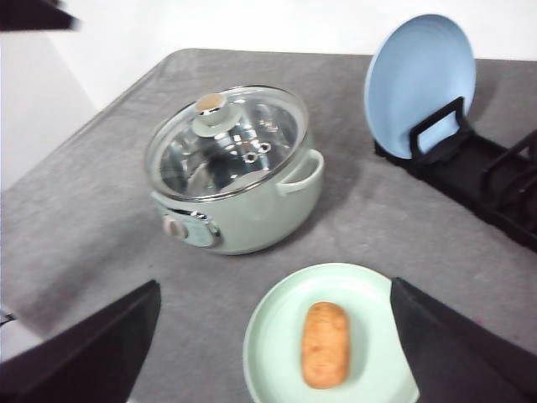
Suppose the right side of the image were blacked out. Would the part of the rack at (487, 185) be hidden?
yes
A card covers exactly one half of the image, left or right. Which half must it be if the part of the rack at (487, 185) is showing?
left
